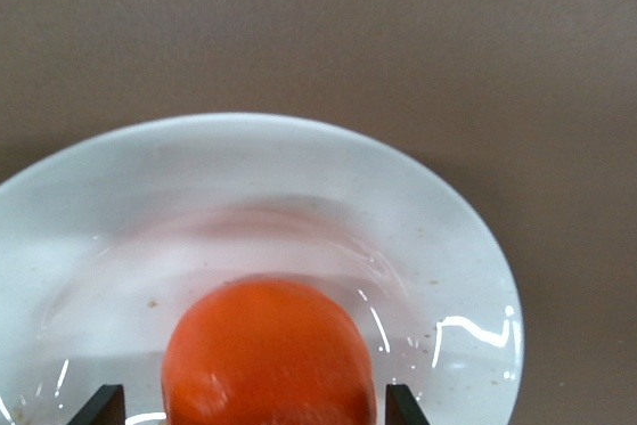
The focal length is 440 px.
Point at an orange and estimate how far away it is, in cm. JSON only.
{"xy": [269, 386], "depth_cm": 13.0}
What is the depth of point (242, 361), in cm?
13.4
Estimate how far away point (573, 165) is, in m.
0.19
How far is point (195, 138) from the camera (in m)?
0.13
